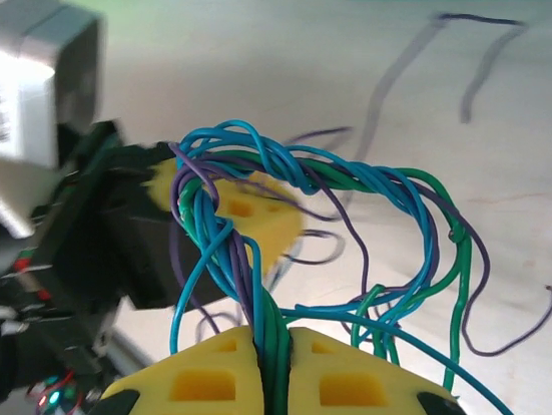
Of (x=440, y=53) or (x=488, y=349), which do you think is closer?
(x=488, y=349)

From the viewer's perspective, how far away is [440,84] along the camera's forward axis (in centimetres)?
23.5

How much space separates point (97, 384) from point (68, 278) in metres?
0.346

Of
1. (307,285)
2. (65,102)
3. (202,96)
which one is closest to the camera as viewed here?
(65,102)

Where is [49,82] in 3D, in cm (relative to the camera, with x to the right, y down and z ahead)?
(-6.3, -3.5, 10.8)

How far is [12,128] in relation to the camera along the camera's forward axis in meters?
0.119

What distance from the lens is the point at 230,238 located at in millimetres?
95

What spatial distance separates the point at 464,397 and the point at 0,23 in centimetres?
25.6

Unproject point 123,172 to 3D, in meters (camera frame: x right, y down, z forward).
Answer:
(-0.062, -0.014, 0.158)

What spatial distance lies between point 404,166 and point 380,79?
0.203 feet

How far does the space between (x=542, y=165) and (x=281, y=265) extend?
0.571 feet

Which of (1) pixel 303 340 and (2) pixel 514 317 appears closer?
(1) pixel 303 340

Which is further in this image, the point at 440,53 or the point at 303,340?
the point at 440,53

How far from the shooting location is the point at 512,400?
199 millimetres

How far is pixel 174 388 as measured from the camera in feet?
0.214

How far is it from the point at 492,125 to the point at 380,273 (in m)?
0.106

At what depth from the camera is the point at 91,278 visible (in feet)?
0.467

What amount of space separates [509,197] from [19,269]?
224 mm

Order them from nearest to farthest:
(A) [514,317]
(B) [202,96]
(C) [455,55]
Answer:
(A) [514,317], (C) [455,55], (B) [202,96]

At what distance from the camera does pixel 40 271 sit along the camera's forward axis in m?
0.123

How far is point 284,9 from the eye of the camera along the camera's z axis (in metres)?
0.315

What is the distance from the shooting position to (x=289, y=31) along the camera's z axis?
309mm

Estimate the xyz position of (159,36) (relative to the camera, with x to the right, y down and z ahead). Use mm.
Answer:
(-124, -182, 415)
